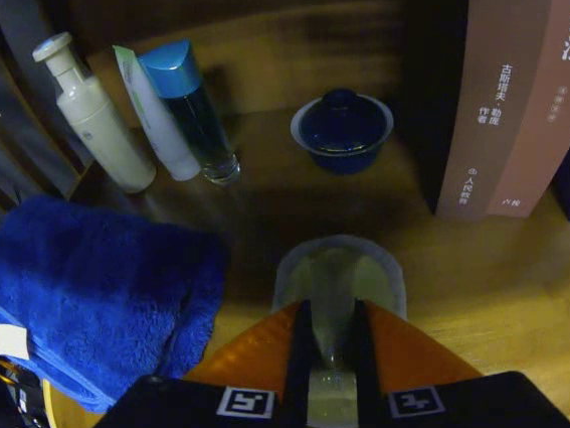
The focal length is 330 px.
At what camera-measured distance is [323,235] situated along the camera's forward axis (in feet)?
0.754

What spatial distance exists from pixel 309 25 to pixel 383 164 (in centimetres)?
15.2

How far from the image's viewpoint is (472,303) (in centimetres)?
17.3

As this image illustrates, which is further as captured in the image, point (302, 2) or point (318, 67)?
point (318, 67)

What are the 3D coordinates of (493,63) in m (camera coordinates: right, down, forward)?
(0.087, -0.071, 0.105)

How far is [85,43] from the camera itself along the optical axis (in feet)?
0.885

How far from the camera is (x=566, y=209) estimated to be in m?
0.180

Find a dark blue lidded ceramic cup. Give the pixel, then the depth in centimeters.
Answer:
(342, 130), 21.6 centimeters

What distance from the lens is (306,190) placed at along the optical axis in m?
0.257

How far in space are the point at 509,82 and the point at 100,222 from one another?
0.815ft

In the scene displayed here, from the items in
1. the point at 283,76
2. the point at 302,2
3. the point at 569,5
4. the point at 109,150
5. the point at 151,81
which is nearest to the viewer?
the point at 569,5

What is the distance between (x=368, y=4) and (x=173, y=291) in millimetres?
276

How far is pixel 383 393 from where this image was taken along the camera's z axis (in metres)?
0.071

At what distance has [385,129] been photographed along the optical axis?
0.710ft

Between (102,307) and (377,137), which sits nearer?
(102,307)

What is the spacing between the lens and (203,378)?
0.275ft

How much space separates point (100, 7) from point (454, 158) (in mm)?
359

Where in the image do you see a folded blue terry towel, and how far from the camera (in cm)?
(97, 294), 16.1 cm

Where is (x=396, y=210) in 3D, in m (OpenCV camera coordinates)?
(0.080, -0.001, 0.227)
